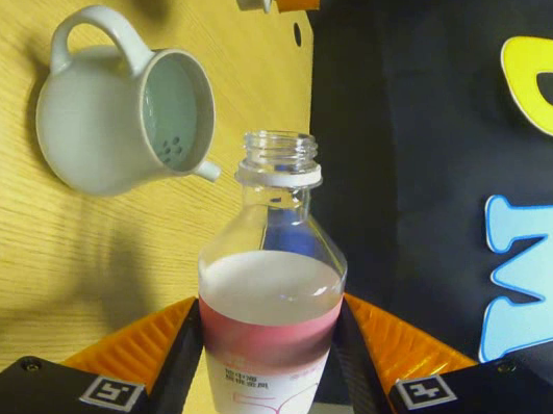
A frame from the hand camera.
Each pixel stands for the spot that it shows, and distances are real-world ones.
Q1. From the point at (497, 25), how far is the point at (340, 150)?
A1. Approx. 49.4 cm

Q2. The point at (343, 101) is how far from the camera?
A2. Approx. 60.9 cm

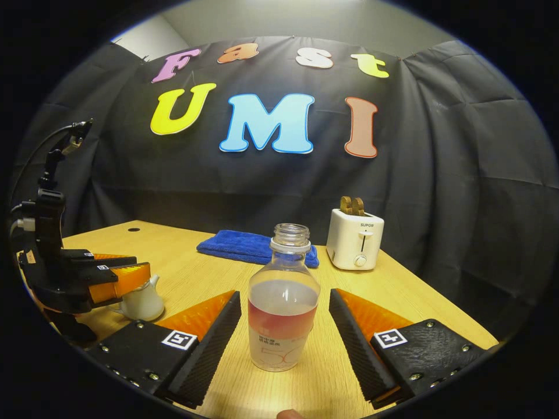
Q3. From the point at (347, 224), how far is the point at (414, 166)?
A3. Approx. 45.3 cm

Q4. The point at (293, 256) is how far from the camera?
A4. Approx. 12.7 cm

